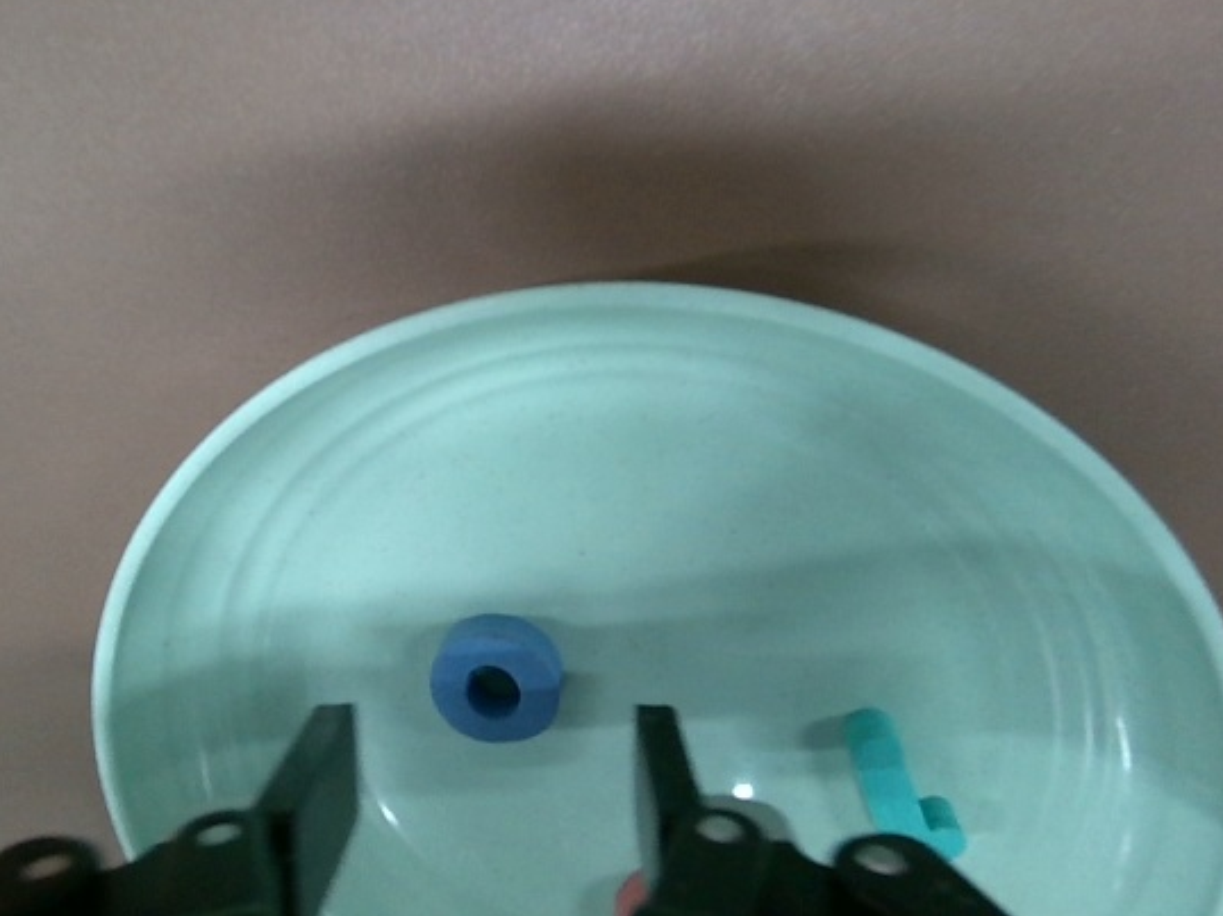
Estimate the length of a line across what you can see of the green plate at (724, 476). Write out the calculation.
Real span ~ 17.5 cm
Opposite edges: (103, 618), (1221, 618)
Span in pixels = 1221 - 103 = 1118 px
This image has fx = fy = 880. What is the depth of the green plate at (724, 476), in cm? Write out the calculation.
Distance = focal length * real span / span in pixels = 880 * 17.5 / 1118 = 13.8 cm
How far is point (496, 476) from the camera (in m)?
0.157
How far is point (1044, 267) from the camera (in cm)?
13.8
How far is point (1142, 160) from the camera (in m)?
0.132
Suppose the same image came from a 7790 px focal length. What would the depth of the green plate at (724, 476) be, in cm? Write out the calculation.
Distance = focal length * real span / span in pixels = 7790 * 17.5 / 1118 = 121.9 cm
